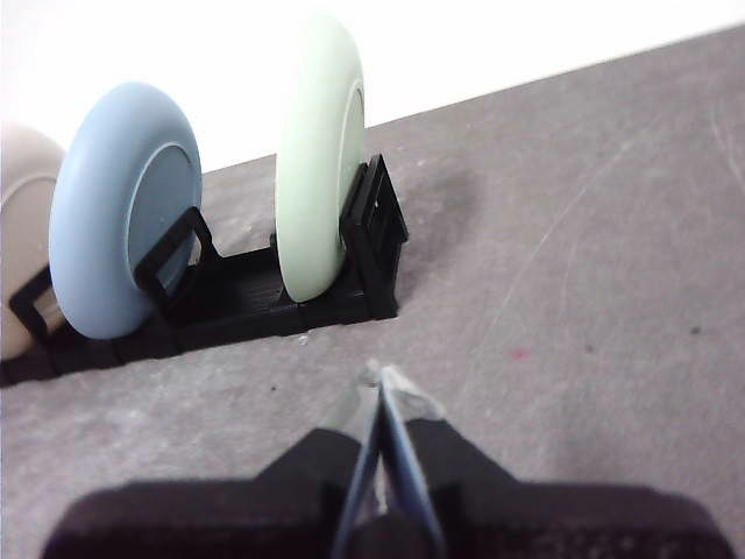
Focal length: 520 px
### Pretend the robot grabs the blue plate seen at (122,209) and brings it to the pale green plate seen at (318,164). Does the gripper carry it left or right in the frame?
A: right
B: left
A

### Would moving the gripper ahead by 300 mm carry its fingertips past the blue plate seen at (122,209)?
A: Yes
B: No
A

### Looking at the picture, would you say the black plate rack seen at (250,290) is left or right of the yellow plate seen at (21,233)?
A: left
B: right
B

### Starting from the pale green plate seen at (318,164), which way in the image do you go to reach the black plate rack seen at (250,290): up or down?
A: up
B: down
B

### Will the fingertips go beyond the yellow plate seen at (21,233) if the gripper is pushed forward 560 mm?
A: Yes
B: No
A

### Does moving the black plate rack seen at (250,290) to where the pale green plate seen at (318,164) is mean moving it farther from the camera or closer to the camera?
A: closer
B: farther
A

